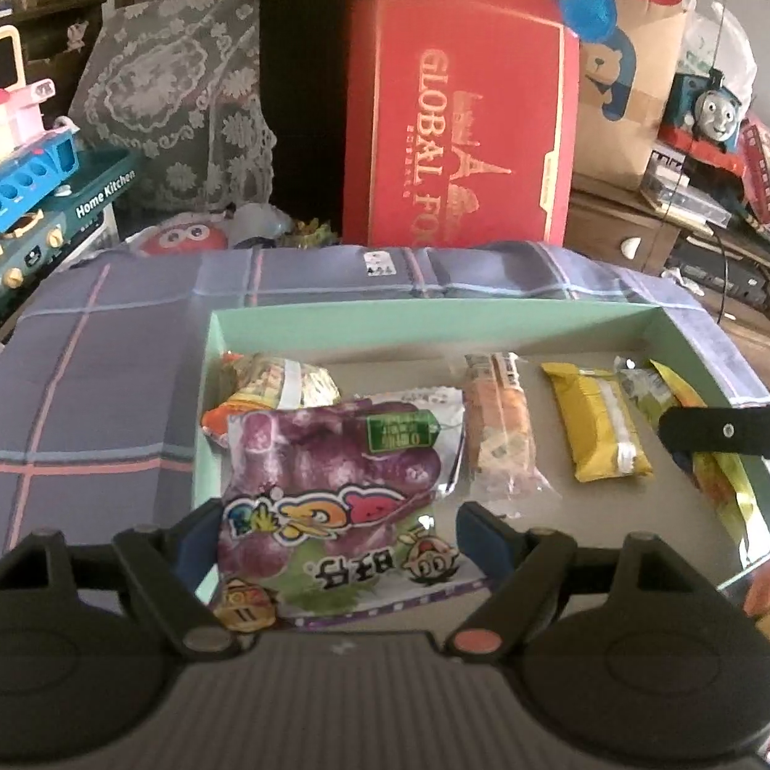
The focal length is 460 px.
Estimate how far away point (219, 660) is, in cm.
5.6
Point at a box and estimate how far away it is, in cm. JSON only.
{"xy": [461, 93], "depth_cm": 50.8}
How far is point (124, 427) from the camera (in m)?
0.29
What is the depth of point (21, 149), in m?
0.57
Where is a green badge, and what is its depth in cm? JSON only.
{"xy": [413, 430], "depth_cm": 14.4}
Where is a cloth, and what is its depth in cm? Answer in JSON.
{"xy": [77, 438], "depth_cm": 28.1}
